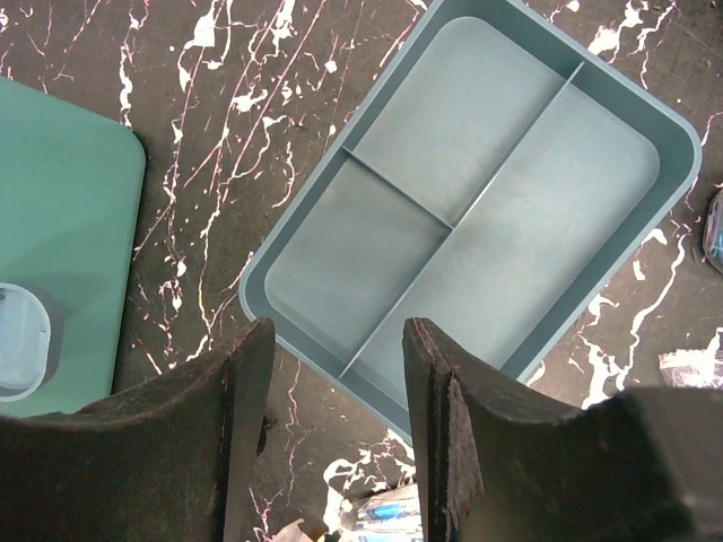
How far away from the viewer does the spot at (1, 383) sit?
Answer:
~0.183 meters
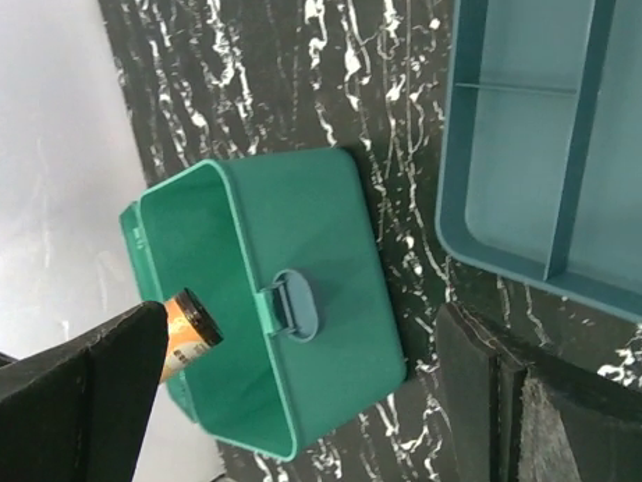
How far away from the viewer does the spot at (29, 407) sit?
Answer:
~0.078 meters
